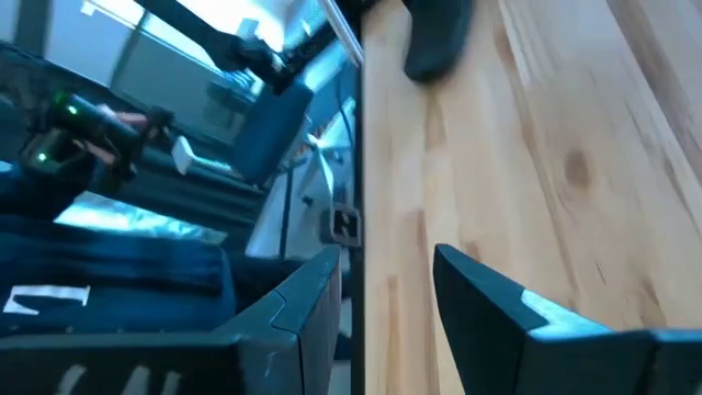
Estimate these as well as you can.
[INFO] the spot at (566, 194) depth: 29.6cm.
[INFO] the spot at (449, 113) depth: 42.1cm.
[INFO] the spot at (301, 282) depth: 7.8cm.
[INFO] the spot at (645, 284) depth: 24.0cm.
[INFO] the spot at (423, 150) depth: 43.1cm.
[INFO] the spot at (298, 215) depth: 212.9cm.
